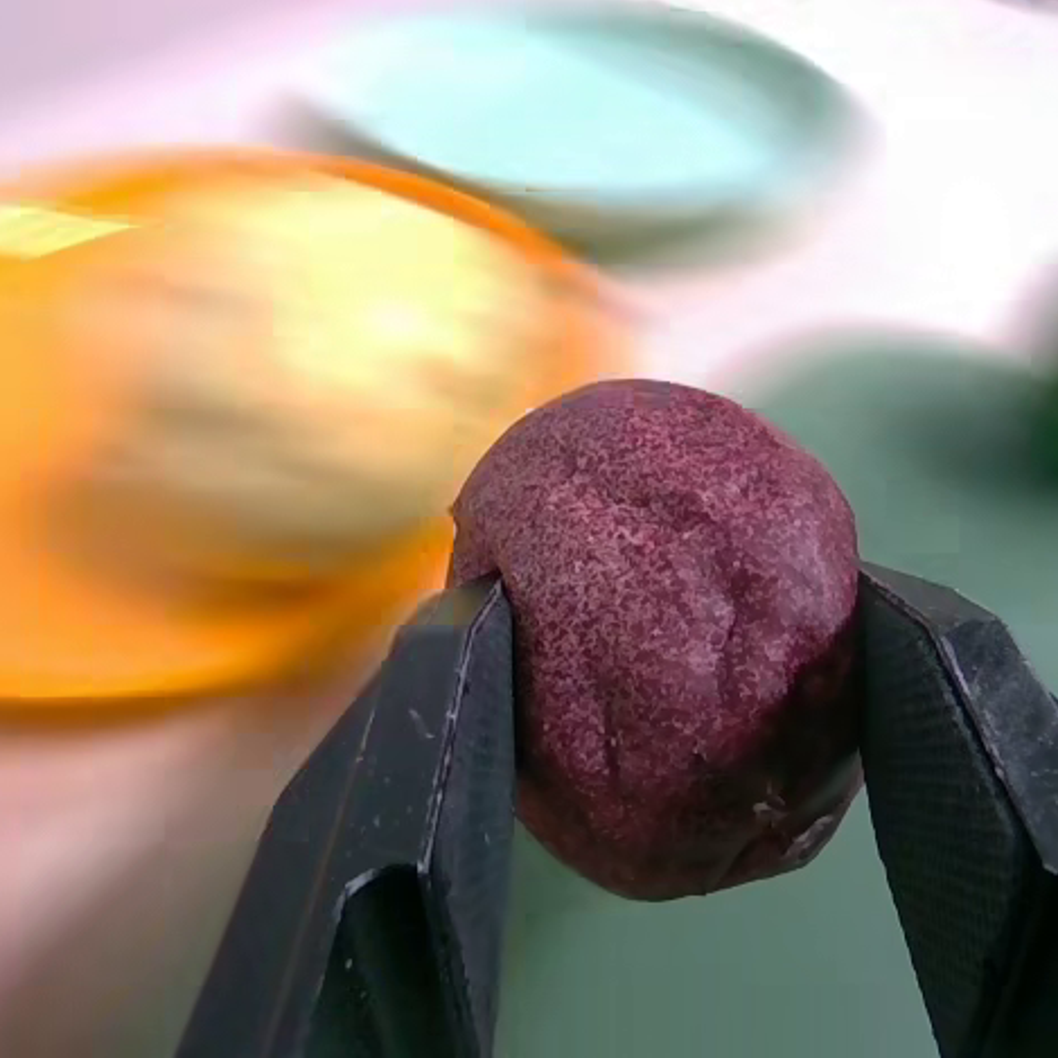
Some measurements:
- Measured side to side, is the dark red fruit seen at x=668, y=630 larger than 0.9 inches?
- yes
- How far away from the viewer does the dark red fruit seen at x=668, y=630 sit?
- 89 millimetres
